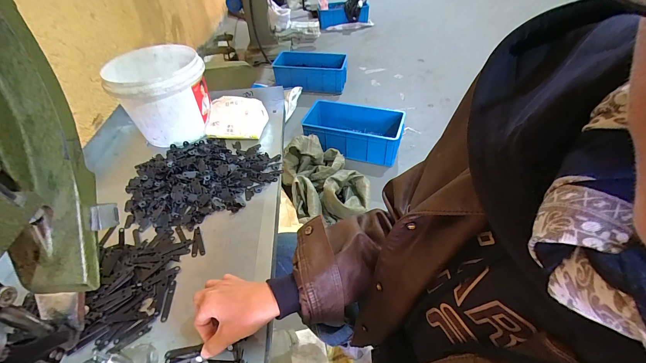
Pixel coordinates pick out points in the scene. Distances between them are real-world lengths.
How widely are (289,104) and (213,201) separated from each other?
179.2 centimetres

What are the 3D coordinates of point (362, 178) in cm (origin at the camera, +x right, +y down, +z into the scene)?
(20.6, -1.3, 149.8)

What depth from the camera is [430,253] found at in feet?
0.836

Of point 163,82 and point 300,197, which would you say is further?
point 300,197

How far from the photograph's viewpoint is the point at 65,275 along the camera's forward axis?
23.0 centimetres

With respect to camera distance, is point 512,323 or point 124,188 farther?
point 124,188

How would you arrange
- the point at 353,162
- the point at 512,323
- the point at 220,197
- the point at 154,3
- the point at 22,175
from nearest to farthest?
the point at 512,323
the point at 22,175
the point at 220,197
the point at 353,162
the point at 154,3

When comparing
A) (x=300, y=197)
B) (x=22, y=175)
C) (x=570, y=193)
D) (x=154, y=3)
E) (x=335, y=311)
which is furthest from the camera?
(x=154, y=3)

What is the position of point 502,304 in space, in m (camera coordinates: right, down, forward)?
(0.115, 0.079, 0.182)

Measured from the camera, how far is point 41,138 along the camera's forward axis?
214 millimetres

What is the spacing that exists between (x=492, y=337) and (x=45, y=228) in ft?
1.141

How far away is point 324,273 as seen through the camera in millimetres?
315

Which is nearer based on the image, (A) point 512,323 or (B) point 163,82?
(A) point 512,323

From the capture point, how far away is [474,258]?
0.221m

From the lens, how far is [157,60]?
2.122ft

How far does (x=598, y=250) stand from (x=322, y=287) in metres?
0.244

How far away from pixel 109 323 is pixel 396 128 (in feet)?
5.928

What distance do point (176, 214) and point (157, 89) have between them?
237 millimetres

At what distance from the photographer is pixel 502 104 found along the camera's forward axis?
0.202 metres

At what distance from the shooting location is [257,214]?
48.5 cm

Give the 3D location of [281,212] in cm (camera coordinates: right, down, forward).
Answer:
(-20.6, 15.3, 141.3)

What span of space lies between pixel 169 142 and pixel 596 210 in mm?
678

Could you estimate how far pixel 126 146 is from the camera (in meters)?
0.651
